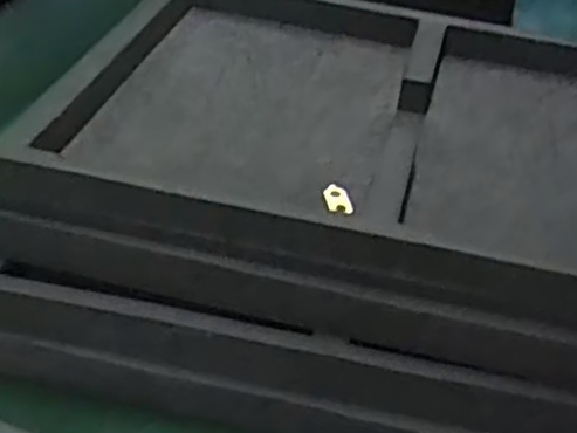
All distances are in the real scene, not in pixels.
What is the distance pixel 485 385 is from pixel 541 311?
5.6 cm

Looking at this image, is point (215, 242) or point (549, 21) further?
point (549, 21)

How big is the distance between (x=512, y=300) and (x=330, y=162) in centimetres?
14.5

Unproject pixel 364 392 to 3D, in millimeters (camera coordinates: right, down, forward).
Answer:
(44, 101, 443)

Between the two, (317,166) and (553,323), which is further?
(317,166)

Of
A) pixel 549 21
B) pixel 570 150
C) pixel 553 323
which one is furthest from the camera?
pixel 549 21

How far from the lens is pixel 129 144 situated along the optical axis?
1.617ft

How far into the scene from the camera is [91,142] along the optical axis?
0.49 metres

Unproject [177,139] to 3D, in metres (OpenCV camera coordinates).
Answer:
(-0.070, -0.048, 0.499)

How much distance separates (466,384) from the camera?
423mm

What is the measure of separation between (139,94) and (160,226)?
13.6 centimetres

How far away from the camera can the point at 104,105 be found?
1.702 feet

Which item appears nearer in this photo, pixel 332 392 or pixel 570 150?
pixel 332 392

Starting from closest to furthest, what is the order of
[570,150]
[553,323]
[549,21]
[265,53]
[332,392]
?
[553,323] → [332,392] → [570,150] → [265,53] → [549,21]

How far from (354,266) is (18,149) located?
19.3 centimetres

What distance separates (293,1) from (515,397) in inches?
14.26

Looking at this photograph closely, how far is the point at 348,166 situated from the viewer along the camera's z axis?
476 millimetres

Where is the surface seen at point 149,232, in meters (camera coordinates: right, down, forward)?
(-0.076, 0.009, 0.437)

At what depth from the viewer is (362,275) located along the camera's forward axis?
1.333 ft

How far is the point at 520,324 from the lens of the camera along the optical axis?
0.40 m

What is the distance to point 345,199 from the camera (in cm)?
45.1

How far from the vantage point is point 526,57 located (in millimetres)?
598
